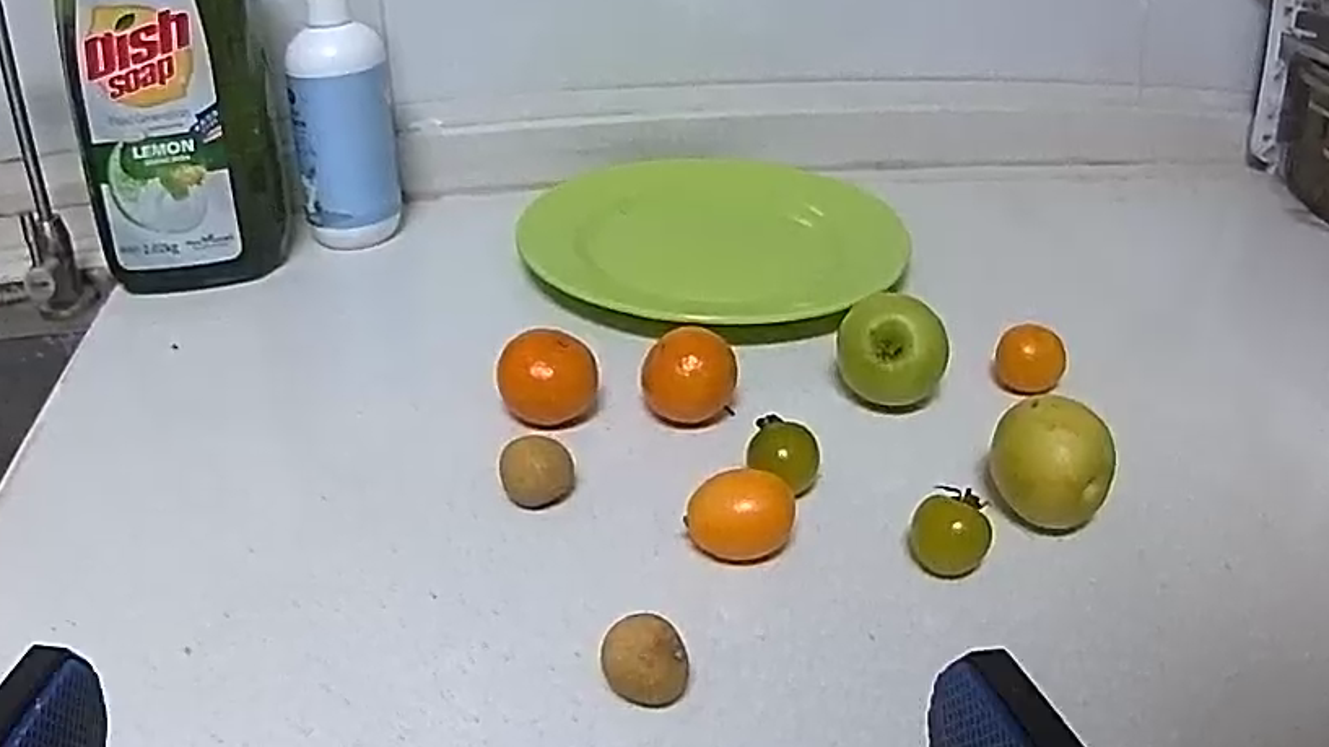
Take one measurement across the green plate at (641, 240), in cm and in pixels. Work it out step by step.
Physical size ≈ 22.0 cm
Opposite edges: (518, 243), (910, 243)
Size in the image = 910 - 518 = 392 px
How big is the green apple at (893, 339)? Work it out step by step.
Physical size ≈ 4.9 cm
Opposite edges: (893, 293), (893, 409)
Size in the image = 409 - 293 = 116 px
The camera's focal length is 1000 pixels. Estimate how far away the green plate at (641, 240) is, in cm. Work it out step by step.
Depth = focal length * physical size / size in the image = 1000 * 22.0 / 392 = 56.1 cm
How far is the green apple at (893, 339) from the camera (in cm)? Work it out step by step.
Depth = focal length * physical size / size in the image = 1000 * 4.9 / 116 = 42.2 cm
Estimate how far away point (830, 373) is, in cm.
44.9
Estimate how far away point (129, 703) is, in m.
0.301
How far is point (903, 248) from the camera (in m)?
0.513
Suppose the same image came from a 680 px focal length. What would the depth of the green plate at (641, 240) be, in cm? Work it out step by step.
Depth = focal length * physical size / size in the image = 680 * 22.0 / 392 = 38.2 cm
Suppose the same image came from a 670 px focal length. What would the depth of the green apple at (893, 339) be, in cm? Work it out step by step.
Depth = focal length * physical size / size in the image = 670 * 4.9 / 116 = 28.3 cm
